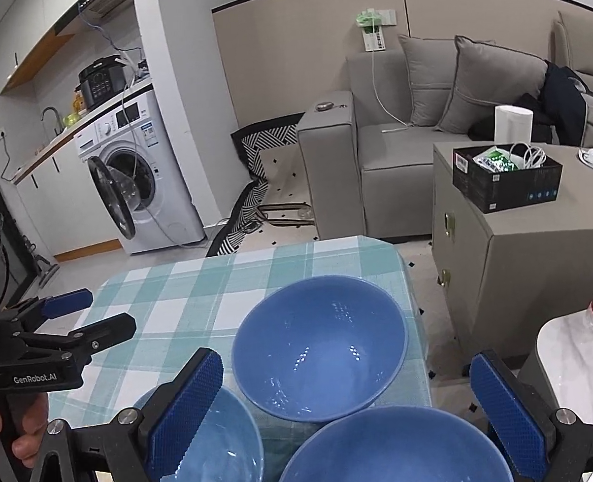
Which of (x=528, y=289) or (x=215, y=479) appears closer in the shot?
(x=215, y=479)

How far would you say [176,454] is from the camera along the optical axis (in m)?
0.069

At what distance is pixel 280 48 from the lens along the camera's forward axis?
1.436 metres

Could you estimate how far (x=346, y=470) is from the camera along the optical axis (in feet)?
0.636

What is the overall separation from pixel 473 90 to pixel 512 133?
54.2 cm

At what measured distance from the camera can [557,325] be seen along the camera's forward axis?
1.126 ft

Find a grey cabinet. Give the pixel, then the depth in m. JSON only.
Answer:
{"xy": [529, 262], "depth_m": 0.383}

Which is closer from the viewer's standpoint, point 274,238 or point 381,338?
point 381,338

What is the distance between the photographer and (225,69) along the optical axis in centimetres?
154.7

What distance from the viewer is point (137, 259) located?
5.514 ft

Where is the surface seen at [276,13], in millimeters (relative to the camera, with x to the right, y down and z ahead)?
(-173, -1250, 1315)

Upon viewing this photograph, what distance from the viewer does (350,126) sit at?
912mm

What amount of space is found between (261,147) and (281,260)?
1416 millimetres

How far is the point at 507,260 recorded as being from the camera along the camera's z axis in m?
0.393

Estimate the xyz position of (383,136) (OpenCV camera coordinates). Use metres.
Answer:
(0.359, -0.458, 1.211)

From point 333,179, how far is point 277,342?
79.3cm

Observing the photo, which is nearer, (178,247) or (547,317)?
(547,317)

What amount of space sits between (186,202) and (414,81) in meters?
1.237
